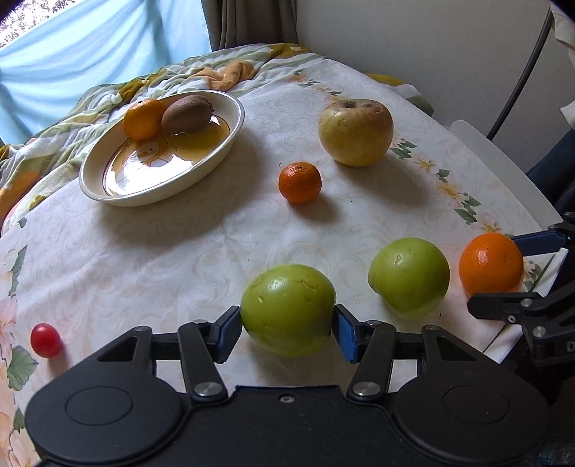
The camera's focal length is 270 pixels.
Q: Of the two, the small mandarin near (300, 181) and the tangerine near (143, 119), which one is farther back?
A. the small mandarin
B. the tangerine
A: B
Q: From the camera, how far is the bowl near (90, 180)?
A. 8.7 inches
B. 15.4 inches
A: A
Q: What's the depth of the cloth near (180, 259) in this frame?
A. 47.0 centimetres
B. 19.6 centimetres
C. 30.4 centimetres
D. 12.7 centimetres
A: B
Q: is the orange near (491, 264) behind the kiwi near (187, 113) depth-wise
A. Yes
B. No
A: B
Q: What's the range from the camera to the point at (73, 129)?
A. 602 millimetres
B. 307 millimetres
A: A
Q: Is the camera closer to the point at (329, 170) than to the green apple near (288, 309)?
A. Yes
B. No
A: B
